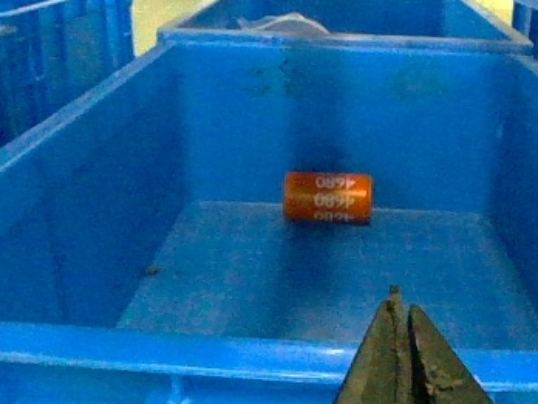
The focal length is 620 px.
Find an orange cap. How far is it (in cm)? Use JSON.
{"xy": [316, 197], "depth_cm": 54.6}
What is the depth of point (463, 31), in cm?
82.2
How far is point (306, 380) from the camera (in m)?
0.160
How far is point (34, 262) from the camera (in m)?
0.308
